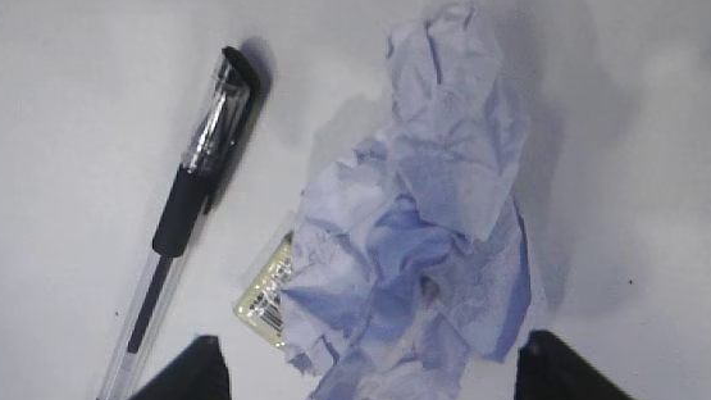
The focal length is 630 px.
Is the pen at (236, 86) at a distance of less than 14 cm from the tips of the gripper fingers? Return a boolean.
true

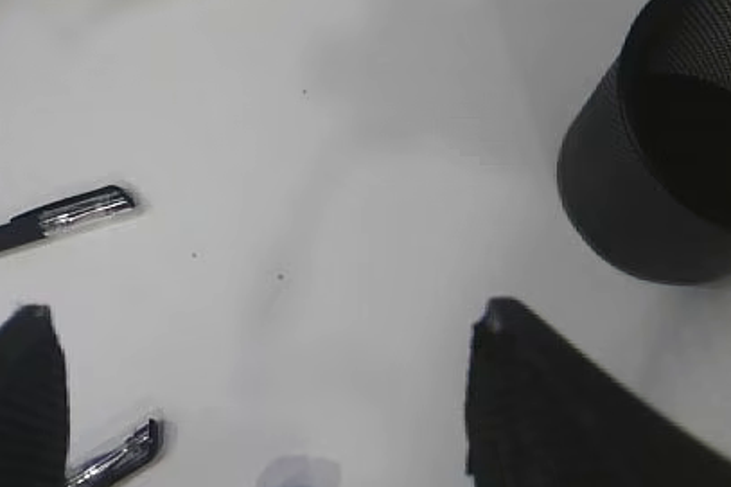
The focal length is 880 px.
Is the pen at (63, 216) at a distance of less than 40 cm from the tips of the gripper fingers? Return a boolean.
true

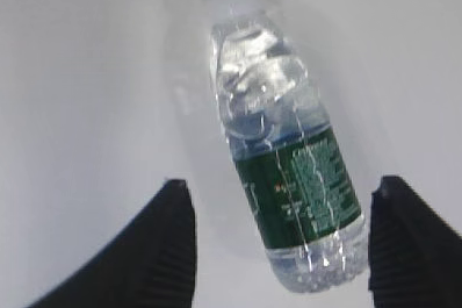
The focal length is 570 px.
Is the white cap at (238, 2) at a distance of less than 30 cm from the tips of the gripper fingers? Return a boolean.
true

